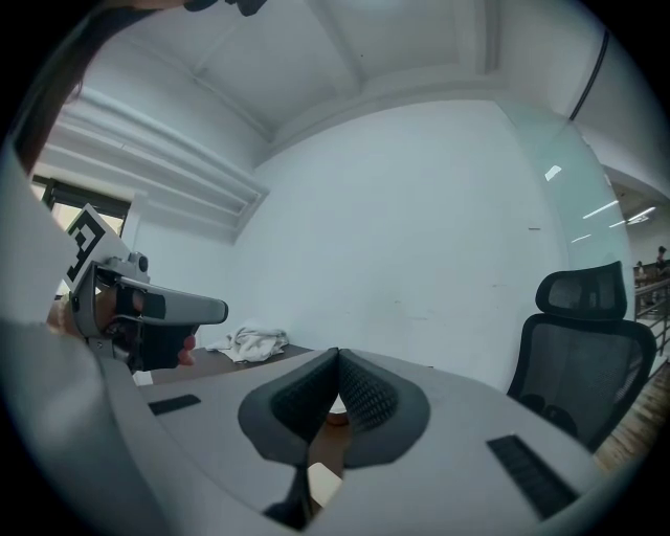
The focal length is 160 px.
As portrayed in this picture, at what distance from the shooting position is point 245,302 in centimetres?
142.6

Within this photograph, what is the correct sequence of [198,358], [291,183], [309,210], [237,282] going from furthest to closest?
[237,282], [291,183], [309,210], [198,358]

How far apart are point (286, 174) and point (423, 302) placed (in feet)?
5.413

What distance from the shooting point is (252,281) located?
1408 mm

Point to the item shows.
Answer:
(324,483)

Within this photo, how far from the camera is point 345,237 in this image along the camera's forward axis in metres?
1.010

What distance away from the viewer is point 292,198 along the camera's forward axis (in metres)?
1.322

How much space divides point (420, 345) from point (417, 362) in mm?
94

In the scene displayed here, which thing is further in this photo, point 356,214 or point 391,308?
point 356,214

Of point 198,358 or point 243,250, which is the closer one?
point 198,358

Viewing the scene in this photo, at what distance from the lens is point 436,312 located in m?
0.717

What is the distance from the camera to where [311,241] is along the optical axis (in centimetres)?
113.8

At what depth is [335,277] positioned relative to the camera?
3.284 feet

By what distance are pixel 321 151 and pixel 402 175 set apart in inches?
32.85

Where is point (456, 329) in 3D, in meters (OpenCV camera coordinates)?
(0.602, 0.290, 0.659)

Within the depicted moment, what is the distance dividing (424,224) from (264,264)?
1.285m

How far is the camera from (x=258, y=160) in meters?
1.919

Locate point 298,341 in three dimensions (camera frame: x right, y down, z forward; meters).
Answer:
(-0.268, 0.504, 1.065)
